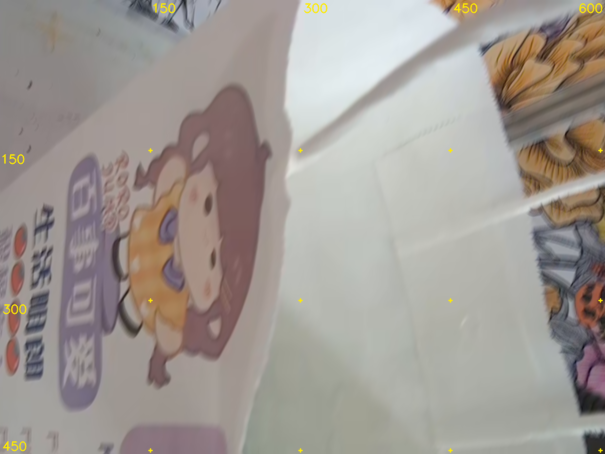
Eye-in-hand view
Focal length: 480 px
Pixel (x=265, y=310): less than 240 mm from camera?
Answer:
Yes.
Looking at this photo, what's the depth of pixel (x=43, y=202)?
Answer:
205 mm.
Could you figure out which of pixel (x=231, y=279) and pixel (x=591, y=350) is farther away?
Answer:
Pixel (x=591, y=350).
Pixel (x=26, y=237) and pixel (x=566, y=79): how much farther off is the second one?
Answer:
492 mm.
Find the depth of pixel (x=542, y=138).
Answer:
762 mm.
